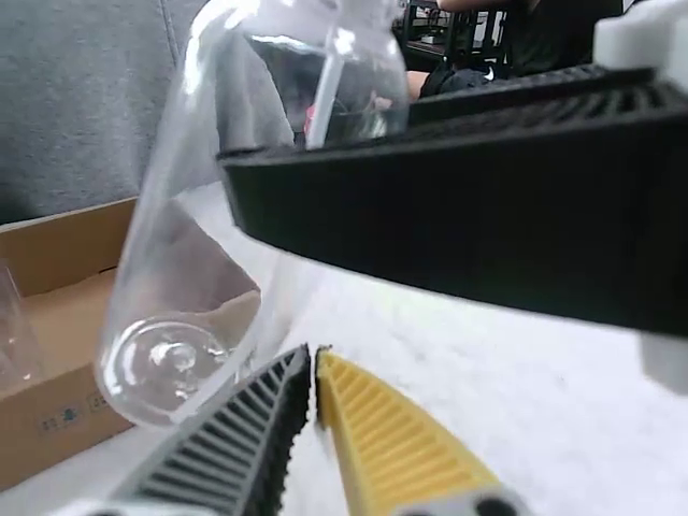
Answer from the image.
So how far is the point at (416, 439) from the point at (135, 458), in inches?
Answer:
8.0 in.
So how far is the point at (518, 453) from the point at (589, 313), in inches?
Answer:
8.2 in.
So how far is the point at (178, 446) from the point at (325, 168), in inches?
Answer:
2.2 in.
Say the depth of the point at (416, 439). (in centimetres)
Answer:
9.6 cm.
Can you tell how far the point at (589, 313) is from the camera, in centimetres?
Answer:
6.5 cm.
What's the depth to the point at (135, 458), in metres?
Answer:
0.245 m.
